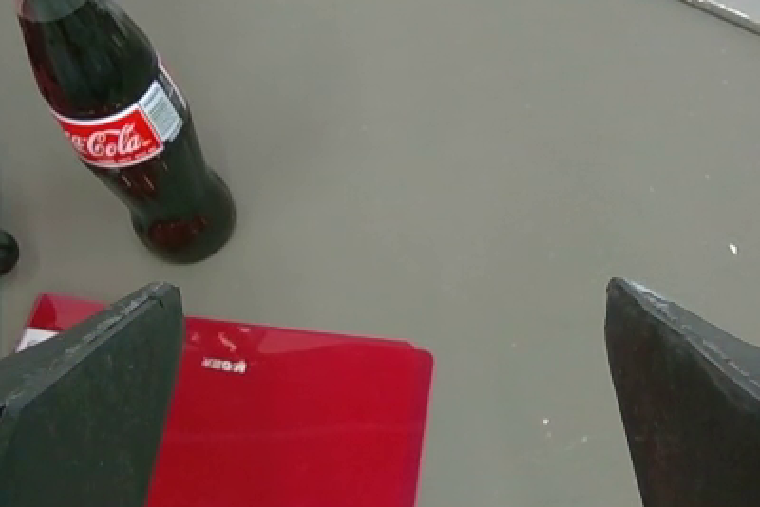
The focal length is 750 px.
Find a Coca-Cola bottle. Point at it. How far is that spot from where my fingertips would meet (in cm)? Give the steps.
Where the fingertips would meet: pixel (390, 298), depth ≈ 14.9 cm
Coca-Cola bottle: pixel (107, 90), depth ≈ 32.9 cm
Forward = object depth - fingertip depth = 32.9 - 14.9 = 18.0 cm
Right of the fingertips ≈ -12.5 cm
Down from the fingertips ≈ -6.9 cm
Total distance = √(forward² + right² + down²) = √(18.0² + (-12.5)² + (-6.9)²) = 23.0 cm
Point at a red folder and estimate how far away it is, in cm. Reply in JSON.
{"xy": [282, 488], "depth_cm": 38.3}
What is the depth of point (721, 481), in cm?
9.5
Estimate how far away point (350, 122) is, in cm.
50.6
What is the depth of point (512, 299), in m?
0.430
